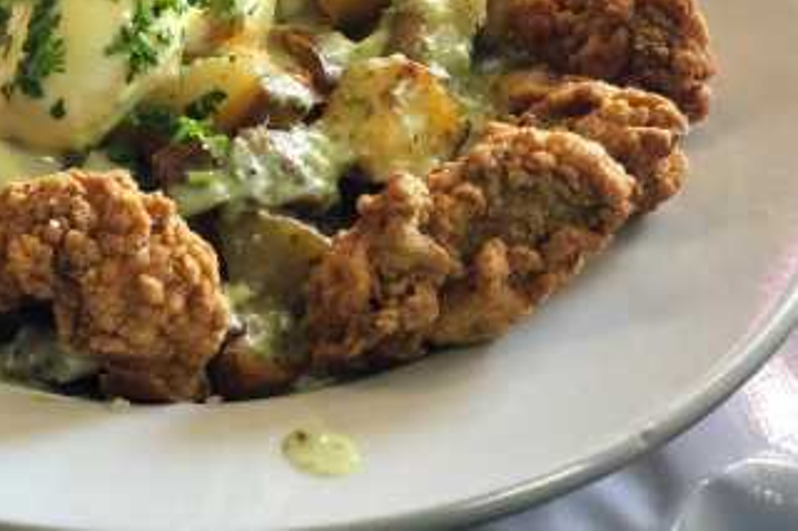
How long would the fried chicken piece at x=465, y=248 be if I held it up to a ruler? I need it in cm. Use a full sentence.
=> The length of the fried chicken piece at x=465, y=248 is about 6.9 centimeters.
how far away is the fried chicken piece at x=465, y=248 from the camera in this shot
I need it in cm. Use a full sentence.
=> Judging by eye, the fried chicken piece at x=465, y=248 is 46.1 centimeters from the camera.
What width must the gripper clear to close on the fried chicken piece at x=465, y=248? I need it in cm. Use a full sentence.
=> Width-wise, the fried chicken piece at x=465, y=248 comes in at 3.6 centimeters.
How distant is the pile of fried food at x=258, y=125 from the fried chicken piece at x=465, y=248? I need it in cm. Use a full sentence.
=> A straight line from the fried chicken piece at x=465, y=248 to the pile of fried food at x=258, y=125 would be 6.9 centimeters long.
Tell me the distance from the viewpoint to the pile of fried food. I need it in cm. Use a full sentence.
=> Looking through the camera, the pile of fried food is about 51.3 centimeters away.
